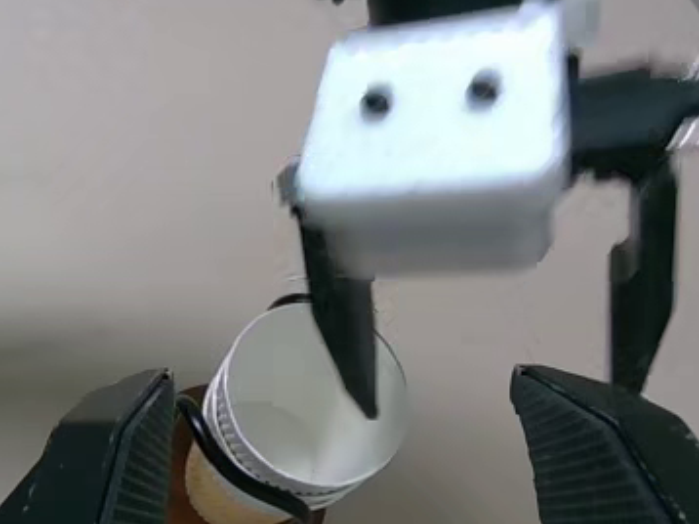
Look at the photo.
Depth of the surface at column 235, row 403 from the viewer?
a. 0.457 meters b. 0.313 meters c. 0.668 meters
b
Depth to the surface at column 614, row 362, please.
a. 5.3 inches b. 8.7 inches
b
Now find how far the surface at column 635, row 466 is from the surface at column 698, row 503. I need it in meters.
0.007 meters
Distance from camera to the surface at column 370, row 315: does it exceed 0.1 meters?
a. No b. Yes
b
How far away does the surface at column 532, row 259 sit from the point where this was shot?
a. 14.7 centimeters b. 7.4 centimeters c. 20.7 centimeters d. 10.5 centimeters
a
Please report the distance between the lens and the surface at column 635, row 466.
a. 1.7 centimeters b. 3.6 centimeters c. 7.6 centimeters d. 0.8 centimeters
c
